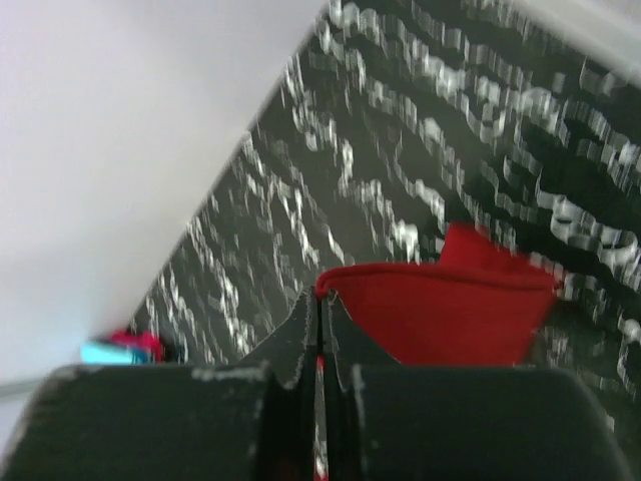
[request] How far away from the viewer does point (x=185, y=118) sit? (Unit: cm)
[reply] 61.4 cm.
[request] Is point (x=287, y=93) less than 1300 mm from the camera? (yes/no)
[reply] Yes.
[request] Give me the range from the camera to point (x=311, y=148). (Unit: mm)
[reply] 587 mm.
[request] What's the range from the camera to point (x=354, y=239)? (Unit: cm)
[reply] 52.9 cm.
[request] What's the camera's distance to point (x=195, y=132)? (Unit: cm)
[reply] 64.4 cm.
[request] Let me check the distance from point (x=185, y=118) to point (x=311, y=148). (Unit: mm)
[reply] 208 mm.
